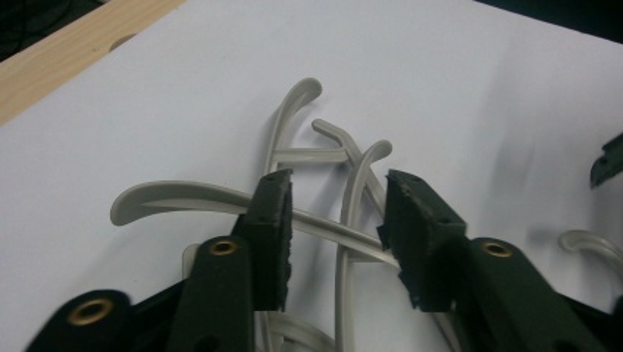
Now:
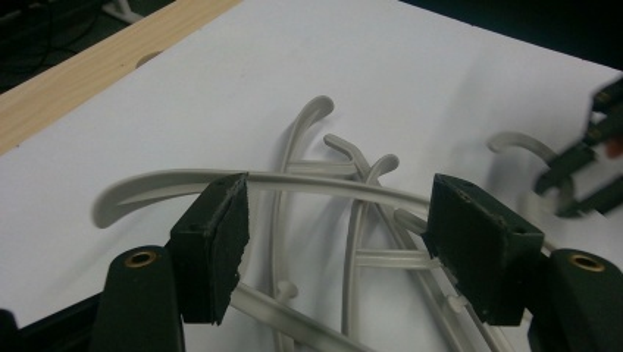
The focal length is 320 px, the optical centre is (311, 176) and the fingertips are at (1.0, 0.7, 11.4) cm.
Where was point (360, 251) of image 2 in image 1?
[353, 244]
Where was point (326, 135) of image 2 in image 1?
[315, 120]
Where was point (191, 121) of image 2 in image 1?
[170, 108]
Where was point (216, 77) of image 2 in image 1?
[196, 59]
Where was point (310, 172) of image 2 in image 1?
[299, 160]
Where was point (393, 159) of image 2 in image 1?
[386, 145]
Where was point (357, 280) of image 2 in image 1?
[349, 276]
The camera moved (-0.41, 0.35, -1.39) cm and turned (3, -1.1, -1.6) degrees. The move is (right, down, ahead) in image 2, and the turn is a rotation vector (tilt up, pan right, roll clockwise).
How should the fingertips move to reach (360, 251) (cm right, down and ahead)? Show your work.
In image 1: (353, 244)
Lens distortion: small
Without the rotation = (353, 244) rotated by (-3, 1.1, 1.6) degrees = (358, 263)
Shift in y = 263 - 251 = 12 px
Pixels from centre = 263 - 176 = 87 px
Depth = (focal length × move down - pixels from centre × move ahead) / shift = (320 × 0.35 - 87 × (-1.39)) / 12 = (112 - (-120.93)) / 12 = 232.93 / 12 = 19.4 cm
Right of the camera = (x - centre x) × depth / focal length = (360 - 311) × 19.4 / 320 = 3.0 cm
Down from the camera = (y - centre y) × depth / focal length = (251 - 176) × 19.4 / 320 = 4.5 cm
Offset = (right, down, depth) - fingertips = (3.0, 4.5, 19.4) - (1.0, 0.7, 11.4) = (2.0, 3.8, 8.0) cm
Between the fingers? no
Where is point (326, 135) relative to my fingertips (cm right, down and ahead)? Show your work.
In image 1: (315, 120)
Lens distortion: small
Without the rotation = (315, 120) rotated by (-3, 1.1, 1.6) degrees = (322, 137)
Shift in x = 322 - 326 = -4 px, too small to triangulate
Depth ≈ 25.0 cm
Right of the camera = (x - centre x) × depth / focal length = (326 - 311) × 25.0 / 320 = 1.2 cm
Down from the camera = (y - centre y) × depth / focal length = (135 - 176) × 25.0 / 320 = -3.2 cm
Offset = (right, down, depth) - fingertips = (1.2, -3.2, 25.0) - (1.0, 0.7, 11.4) = (0.2, -3.9, 13.6) cm
Between the fingers? no
